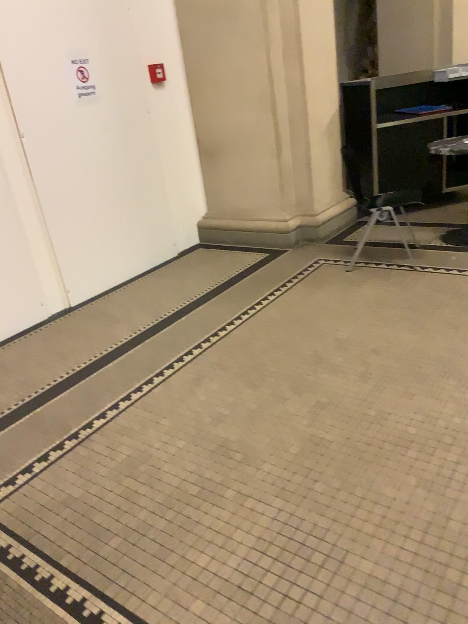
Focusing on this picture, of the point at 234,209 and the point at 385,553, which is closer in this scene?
the point at 385,553

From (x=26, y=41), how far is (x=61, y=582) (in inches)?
125

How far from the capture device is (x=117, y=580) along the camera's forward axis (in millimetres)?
1582

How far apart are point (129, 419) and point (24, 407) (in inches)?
24.7

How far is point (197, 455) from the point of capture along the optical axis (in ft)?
6.78

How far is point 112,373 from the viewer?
280cm

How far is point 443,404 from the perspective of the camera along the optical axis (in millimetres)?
2131

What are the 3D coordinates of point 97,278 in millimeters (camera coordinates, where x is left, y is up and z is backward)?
(1056, 213, -4035)

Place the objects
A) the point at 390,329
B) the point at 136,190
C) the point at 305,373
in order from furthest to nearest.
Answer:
1. the point at 136,190
2. the point at 390,329
3. the point at 305,373

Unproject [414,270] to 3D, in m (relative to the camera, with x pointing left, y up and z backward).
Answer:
(-1.24, 0.24, -3.53)

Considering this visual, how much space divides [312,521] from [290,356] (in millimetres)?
1113

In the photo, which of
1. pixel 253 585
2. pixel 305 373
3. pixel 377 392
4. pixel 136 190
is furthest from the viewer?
pixel 136 190

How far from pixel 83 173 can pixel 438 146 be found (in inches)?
121

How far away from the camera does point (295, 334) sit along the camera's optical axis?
2924 millimetres

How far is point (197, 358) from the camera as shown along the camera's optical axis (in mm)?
2818

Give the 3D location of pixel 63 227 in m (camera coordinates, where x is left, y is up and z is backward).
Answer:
(1.22, 0.56, -3.72)

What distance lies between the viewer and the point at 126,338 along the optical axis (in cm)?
318

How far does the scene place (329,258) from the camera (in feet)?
13.1

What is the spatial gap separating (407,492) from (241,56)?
3536 millimetres

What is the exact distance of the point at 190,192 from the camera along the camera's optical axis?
4797 mm

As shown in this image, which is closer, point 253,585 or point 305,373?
point 253,585

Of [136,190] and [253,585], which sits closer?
[253,585]

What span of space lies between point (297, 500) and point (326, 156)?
344 cm
